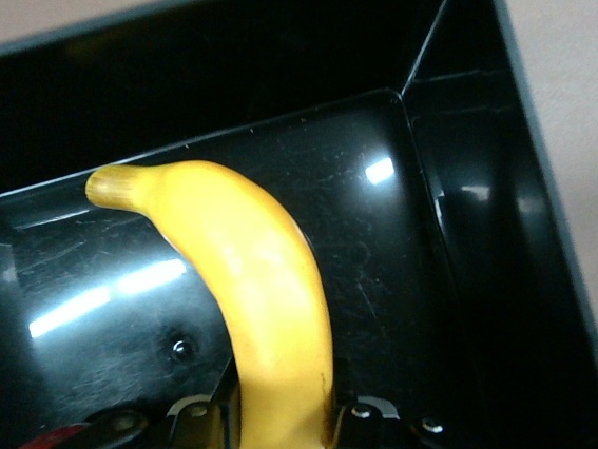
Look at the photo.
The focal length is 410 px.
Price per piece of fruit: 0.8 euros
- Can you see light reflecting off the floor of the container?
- Yes, there are bright reflections on the container's floor.
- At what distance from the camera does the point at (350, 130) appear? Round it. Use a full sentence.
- Relative to the camera, the point at (350, 130) sits at a depth of 0.22 metres.
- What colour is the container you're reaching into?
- The container is black.
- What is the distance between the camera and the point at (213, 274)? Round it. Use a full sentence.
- The point at (213, 274) lies at roughly 0.14 metres from the camera.
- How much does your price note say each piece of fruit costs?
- 0.8 euros
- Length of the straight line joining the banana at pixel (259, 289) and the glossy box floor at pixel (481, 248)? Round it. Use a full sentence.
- The 3D distance between the banana at pixel (259, 289) and the glossy box floor at pixel (481, 248) comes to 0.10 metres.
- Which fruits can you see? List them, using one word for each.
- Banana
